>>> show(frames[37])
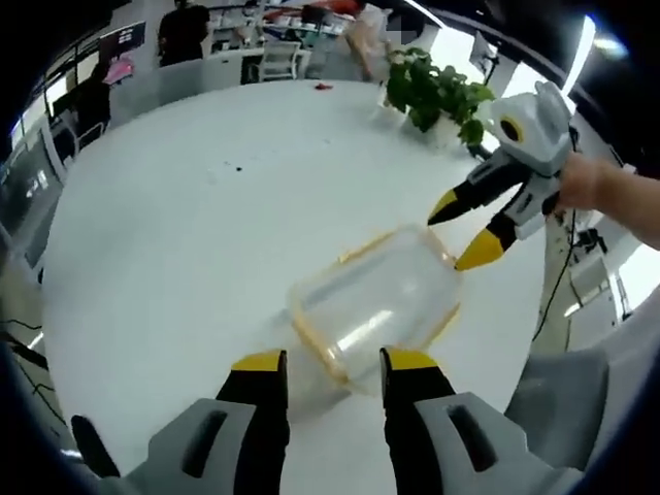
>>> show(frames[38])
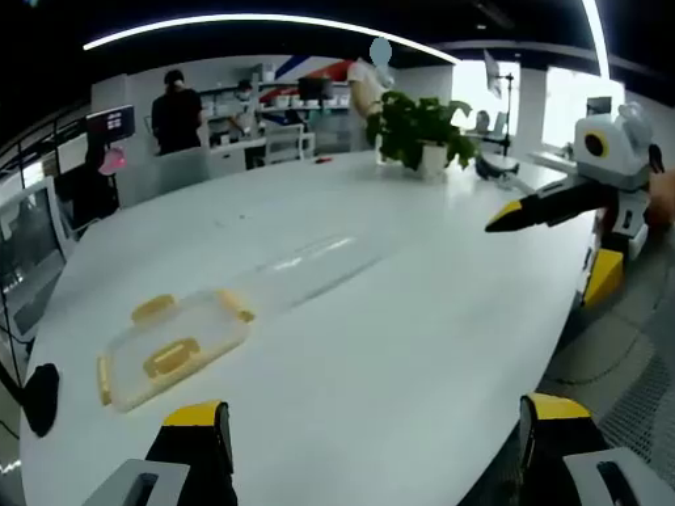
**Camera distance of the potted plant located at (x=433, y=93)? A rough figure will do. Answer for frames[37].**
436 mm.

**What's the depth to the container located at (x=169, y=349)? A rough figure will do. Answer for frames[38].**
205 mm.

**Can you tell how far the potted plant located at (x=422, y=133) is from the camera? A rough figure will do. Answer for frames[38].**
735 mm.

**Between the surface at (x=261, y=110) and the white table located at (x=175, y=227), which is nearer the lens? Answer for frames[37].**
The white table located at (x=175, y=227).

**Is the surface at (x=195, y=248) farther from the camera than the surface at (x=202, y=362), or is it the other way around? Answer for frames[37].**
The surface at (x=195, y=248).

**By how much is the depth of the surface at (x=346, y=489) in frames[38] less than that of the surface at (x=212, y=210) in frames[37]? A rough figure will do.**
146 mm.

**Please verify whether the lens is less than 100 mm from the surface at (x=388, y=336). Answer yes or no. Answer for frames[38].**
No.

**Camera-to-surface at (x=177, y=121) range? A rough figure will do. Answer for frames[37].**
420 mm.

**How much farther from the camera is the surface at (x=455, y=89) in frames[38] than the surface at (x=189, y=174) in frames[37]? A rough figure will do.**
4560 mm.

